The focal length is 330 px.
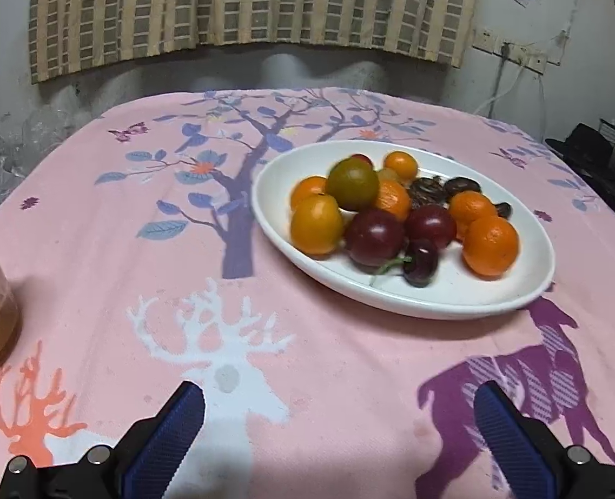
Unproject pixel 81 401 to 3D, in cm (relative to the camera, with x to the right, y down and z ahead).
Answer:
(-12.9, 7.8, 14.0)

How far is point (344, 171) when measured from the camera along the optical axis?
219mm

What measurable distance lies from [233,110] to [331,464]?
1.651 ft

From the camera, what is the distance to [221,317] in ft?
0.64

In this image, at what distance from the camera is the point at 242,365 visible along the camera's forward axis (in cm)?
17.1

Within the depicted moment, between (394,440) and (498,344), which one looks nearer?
(394,440)

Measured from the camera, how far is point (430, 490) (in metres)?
0.12

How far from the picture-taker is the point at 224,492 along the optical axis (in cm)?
11.7

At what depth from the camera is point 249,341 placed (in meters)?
0.18

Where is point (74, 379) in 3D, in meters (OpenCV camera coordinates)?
(-0.139, 0.069, 0.149)

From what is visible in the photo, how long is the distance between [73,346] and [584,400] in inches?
13.31

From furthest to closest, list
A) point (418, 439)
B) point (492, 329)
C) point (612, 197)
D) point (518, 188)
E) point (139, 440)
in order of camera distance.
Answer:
1. point (612, 197)
2. point (518, 188)
3. point (492, 329)
4. point (418, 439)
5. point (139, 440)

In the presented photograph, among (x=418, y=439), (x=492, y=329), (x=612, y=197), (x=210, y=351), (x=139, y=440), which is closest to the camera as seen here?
(x=139, y=440)

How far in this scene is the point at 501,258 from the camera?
8.23 inches

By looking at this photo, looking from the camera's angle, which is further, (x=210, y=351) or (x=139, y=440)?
(x=210, y=351)

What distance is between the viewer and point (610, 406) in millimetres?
140

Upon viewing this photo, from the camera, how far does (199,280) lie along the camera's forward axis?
217 mm

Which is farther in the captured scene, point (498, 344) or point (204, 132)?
point (204, 132)

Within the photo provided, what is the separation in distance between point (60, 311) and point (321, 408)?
7.47 inches

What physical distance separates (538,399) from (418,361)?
0.282 feet

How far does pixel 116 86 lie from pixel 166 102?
616mm

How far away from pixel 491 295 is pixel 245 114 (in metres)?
0.43

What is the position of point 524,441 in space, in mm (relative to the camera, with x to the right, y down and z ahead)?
(57, 49, 62)
